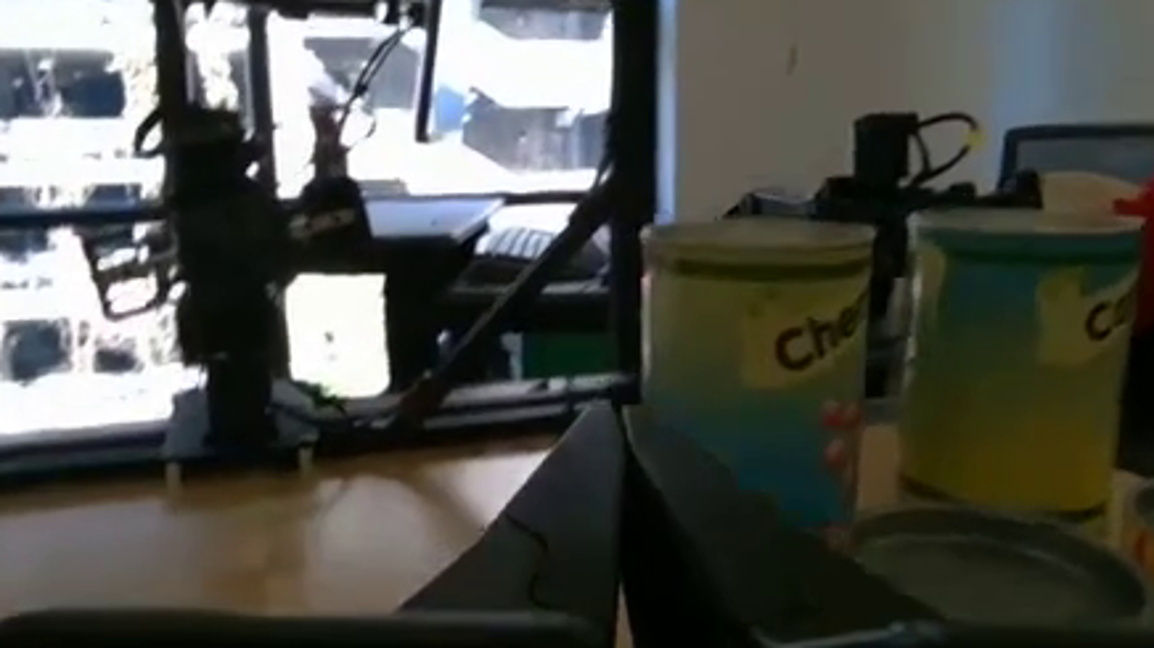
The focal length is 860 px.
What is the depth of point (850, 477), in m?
0.251
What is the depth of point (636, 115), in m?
0.809
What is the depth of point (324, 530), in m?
0.614
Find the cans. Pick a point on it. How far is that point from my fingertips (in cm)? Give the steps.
Where the fingertips would meet: pixel (613, 446), depth ≈ 11.0 cm
Cans: pixel (753, 371), depth ≈ 23.5 cm
Forward = object depth - fingertip depth = 23.5 - 11.0 = 12.5 cm
Right of the fingertips ≈ 5.0 cm
Down from the fingertips ≈ 0.1 cm
Straight-line distance = √(forward² + right² + down²) = √(12.5² + 5.0² + 0.1²) = 13.5 cm
